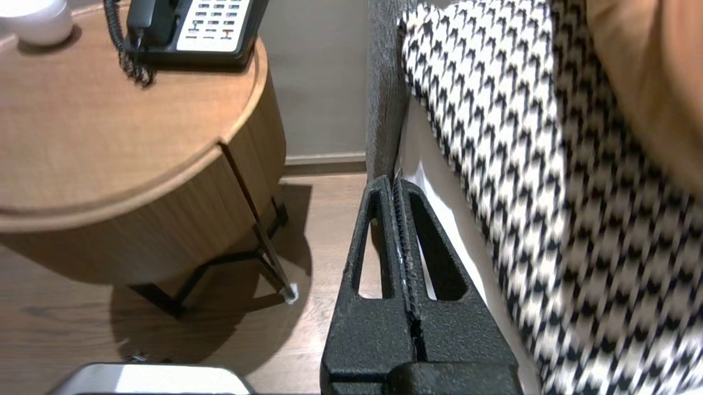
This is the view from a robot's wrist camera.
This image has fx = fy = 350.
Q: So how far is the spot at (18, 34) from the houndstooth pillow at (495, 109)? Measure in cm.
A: 59.5
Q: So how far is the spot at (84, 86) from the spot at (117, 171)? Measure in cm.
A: 17.1
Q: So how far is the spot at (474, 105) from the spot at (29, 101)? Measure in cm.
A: 53.2
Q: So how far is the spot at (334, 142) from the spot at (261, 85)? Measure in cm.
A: 55.8
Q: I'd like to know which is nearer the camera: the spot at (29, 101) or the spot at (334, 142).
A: spot at (29, 101)
